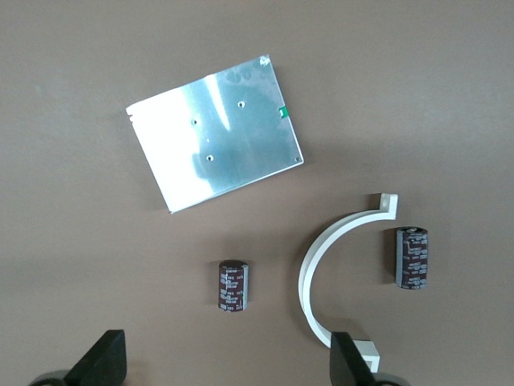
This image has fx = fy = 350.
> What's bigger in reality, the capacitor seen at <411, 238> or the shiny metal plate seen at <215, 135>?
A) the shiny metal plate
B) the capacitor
A
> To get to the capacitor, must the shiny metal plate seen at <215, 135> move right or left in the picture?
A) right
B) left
A
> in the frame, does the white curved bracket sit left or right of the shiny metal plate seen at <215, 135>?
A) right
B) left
A
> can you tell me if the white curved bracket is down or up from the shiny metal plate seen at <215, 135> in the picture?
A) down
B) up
A
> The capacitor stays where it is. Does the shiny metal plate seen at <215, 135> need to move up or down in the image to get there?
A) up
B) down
B
